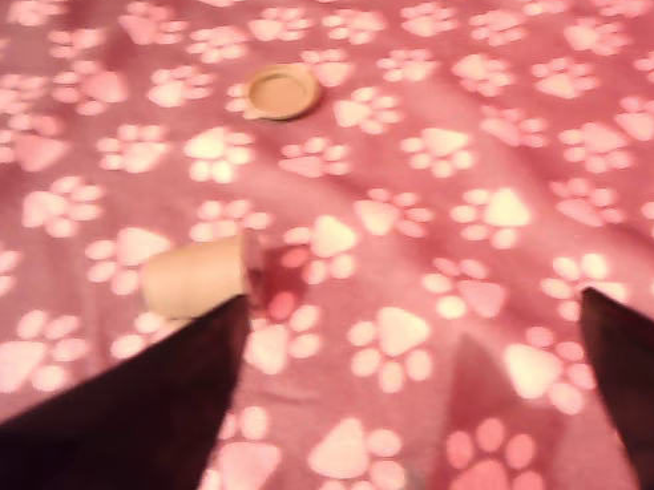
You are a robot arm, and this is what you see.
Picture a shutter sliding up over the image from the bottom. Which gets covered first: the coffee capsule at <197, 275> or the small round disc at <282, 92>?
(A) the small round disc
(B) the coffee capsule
(B) the coffee capsule
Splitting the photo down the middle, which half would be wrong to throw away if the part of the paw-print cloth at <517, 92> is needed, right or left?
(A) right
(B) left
(A) right
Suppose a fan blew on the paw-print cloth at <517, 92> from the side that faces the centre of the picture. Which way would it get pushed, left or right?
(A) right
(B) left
(A) right
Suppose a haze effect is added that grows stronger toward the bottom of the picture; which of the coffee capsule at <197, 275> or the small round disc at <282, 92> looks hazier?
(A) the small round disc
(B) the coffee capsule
(B) the coffee capsule
